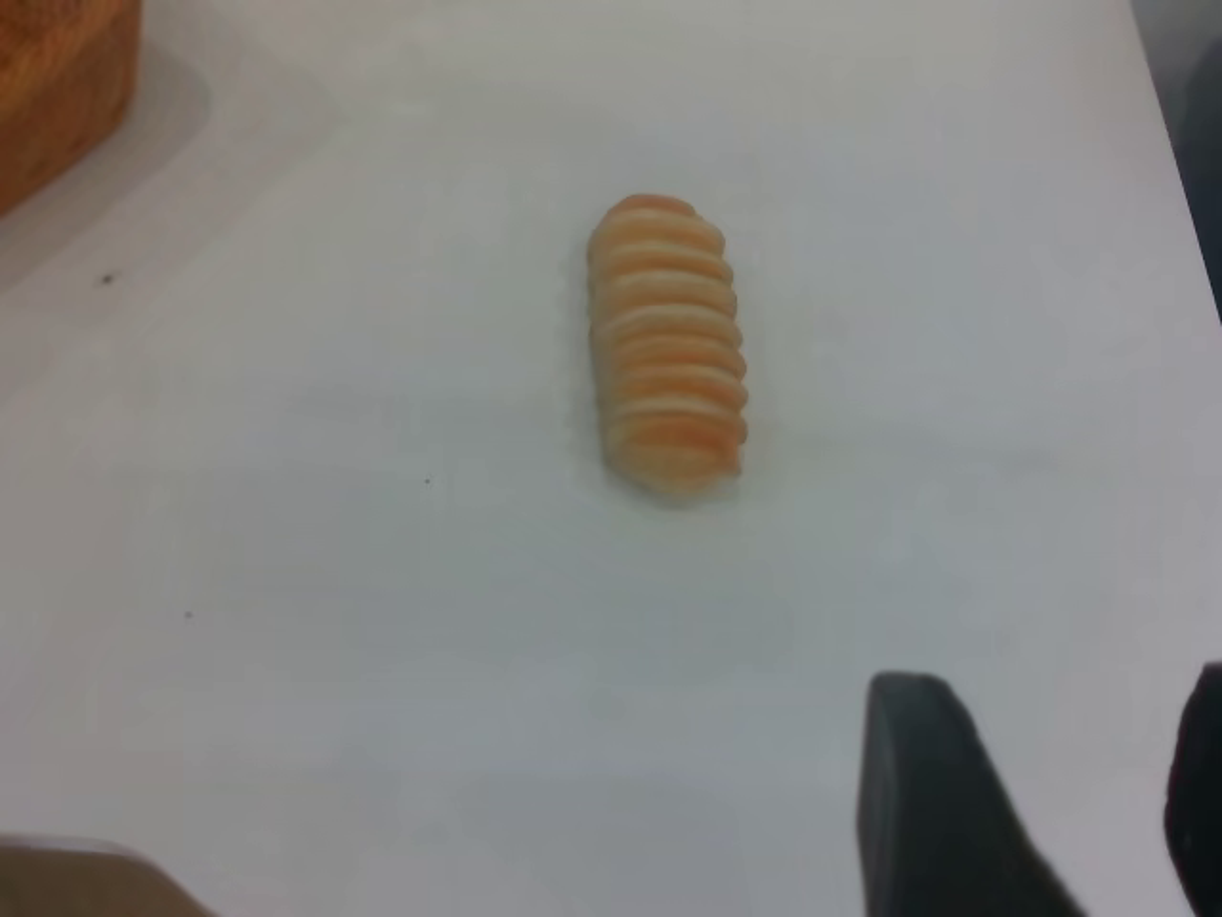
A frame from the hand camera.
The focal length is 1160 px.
1. Give me the width of the bread at pixel (663, 304), please. Answer in a sentence.
The breadth of the bread at pixel (663, 304) is about 2.4 inches.
2. What's the distance from my viewpoint to the basket weave? Answer in a sentence.
The distance between the lens and the basket weave is 18.4 inches.
